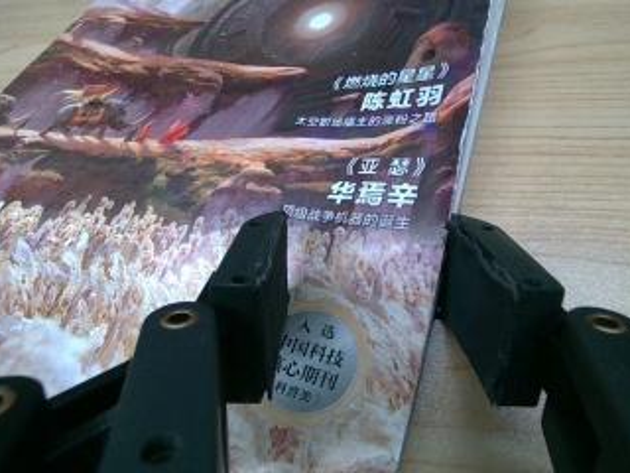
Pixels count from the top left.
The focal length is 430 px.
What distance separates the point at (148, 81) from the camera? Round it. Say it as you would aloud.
sixteen centimetres
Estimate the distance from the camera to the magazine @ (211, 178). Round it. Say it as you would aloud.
thirteen centimetres
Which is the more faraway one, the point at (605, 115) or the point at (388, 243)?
the point at (605, 115)
